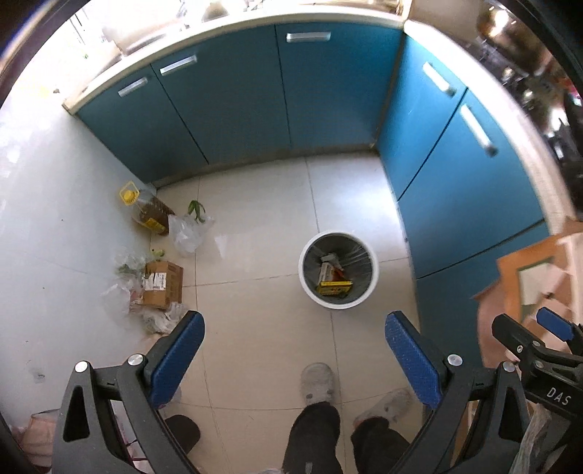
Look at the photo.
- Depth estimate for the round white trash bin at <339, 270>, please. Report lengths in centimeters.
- 81.2 cm
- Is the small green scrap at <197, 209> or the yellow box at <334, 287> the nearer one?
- The yellow box
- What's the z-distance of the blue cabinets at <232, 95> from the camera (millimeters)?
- 611 mm
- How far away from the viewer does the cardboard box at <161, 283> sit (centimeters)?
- 79.3 cm
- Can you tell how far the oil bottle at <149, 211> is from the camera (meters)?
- 0.837 m
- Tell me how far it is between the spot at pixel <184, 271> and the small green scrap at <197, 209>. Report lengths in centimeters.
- 31.1 cm
